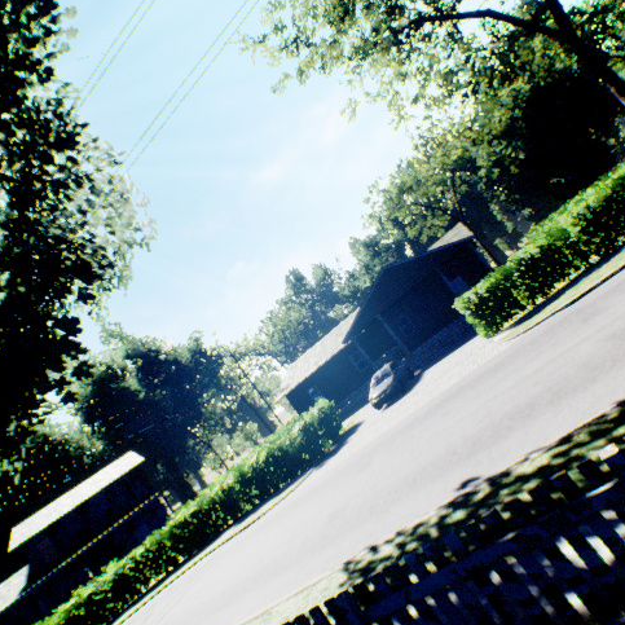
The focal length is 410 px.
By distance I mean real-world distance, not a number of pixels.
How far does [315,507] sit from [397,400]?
925 centimetres

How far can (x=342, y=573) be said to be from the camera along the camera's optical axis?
287 inches

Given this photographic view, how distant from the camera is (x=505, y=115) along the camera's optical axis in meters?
45.9

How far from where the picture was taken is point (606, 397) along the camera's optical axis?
646 centimetres

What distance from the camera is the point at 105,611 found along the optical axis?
22.7 metres

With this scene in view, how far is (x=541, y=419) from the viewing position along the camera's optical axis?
24.3ft

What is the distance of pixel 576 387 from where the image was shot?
7.55 m

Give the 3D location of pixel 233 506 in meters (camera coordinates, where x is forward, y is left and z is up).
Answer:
(23.31, 4.35, -10.74)

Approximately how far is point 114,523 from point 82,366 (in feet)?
91.7

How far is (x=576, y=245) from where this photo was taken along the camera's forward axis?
54.5 ft

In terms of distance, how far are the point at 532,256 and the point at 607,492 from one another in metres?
16.3

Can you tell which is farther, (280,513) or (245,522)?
(245,522)

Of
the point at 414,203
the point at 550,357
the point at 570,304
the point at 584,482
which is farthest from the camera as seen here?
the point at 414,203

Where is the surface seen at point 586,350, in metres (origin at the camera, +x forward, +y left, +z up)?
(8.82, -5.90, -0.79)

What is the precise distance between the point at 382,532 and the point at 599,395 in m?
4.57

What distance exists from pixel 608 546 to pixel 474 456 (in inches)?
214

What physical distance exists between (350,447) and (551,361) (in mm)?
10819

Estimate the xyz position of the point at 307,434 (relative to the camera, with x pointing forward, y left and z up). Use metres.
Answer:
(22.39, 0.24, -6.50)

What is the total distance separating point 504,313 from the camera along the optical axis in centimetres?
1827

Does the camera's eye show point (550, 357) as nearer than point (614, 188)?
Yes

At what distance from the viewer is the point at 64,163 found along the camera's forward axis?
36.4 feet

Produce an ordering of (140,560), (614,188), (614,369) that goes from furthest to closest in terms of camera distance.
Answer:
(140,560)
(614,188)
(614,369)

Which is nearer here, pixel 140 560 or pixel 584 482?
pixel 584 482
